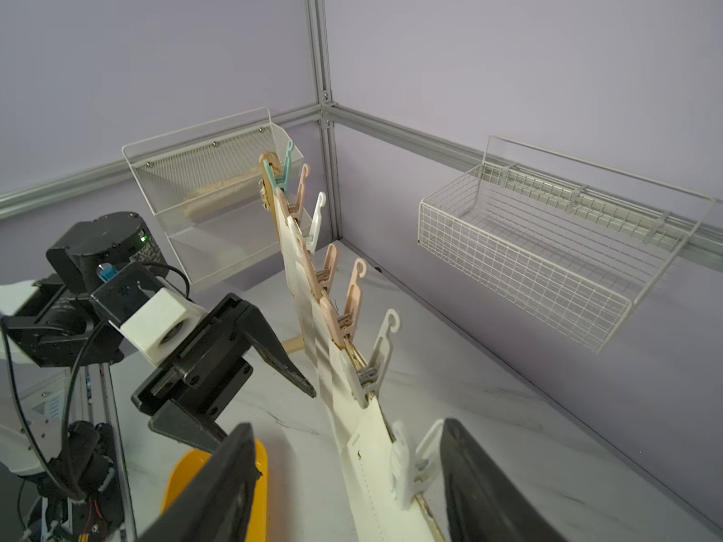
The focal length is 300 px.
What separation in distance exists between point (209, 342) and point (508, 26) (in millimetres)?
524

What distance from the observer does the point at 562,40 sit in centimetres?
38.9

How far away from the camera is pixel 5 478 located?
54.6 centimetres

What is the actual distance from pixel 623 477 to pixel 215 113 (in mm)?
1013

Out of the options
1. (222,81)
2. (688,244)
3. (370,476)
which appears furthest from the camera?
(222,81)

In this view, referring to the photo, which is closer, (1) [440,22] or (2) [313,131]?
(1) [440,22]

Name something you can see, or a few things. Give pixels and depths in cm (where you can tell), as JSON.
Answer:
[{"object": "white clothespin", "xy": [403, 464]}, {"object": "end postcard", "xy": [373, 450], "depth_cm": 20.7}]

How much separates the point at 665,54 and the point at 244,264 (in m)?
0.748

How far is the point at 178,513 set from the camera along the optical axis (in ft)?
0.201

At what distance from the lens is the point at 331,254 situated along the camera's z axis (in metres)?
0.286

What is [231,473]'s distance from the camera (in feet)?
0.253

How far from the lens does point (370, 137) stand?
74.0 cm

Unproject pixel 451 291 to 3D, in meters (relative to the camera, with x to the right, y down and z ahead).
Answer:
(0.214, 0.044, 0.755)

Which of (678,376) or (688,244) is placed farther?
(678,376)

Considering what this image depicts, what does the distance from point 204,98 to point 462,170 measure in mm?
555

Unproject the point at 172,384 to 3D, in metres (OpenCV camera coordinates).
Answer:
(-0.148, 0.083, 0.231)

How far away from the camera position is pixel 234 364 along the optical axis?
270mm

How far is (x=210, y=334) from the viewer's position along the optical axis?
24.0 cm
